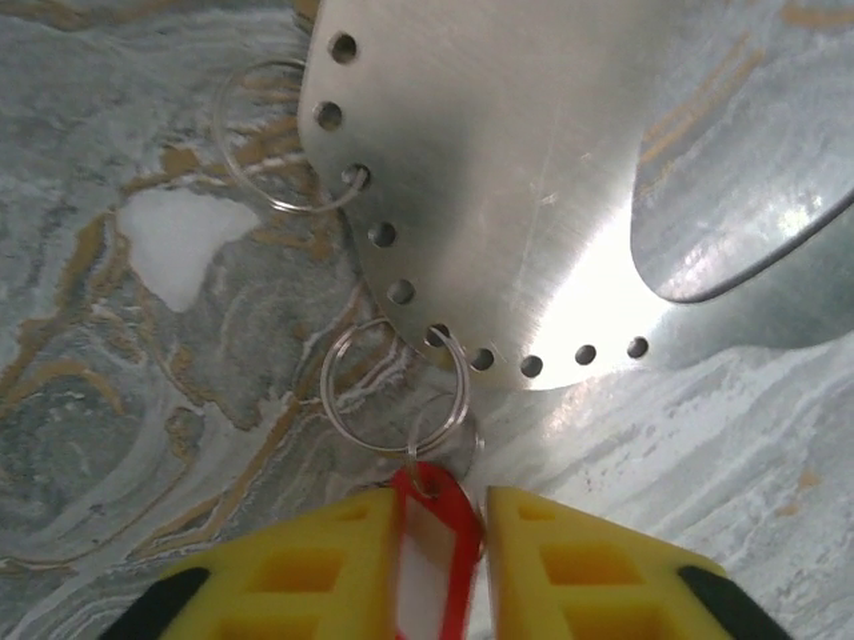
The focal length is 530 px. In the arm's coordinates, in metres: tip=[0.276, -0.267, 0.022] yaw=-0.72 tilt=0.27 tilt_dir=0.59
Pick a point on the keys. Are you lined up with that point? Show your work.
Keys: at (434, 560)
Going straight down, the gripper lands at: (440, 517)
Offset right in the picture ≈ -0.002 m
Offset up in the picture ≈ -0.004 m
Picture right, in the arm's axes = (cos(yaw), sin(yaw)) = (cos(-0.72), sin(-0.72)) = (0.752, -0.659)
Picture up, in the arm's axes = (-sin(yaw), cos(yaw)) = (0.659, 0.752)
Move = offset right × picture right + offset up × picture up = -0.002 × (0.752, -0.659) + (-0.004) × (0.659, 0.752) = (-0.004, -0.002) m
New position = tip + move = (0.276, -0.267) + (-0.004, -0.002) = (0.272, -0.269) m
Distance to move = √((-0.004)² + (-0.002)²) = 0.004 m
Lined up (within 0.02 m)? 0.004 < 0.02, so yes
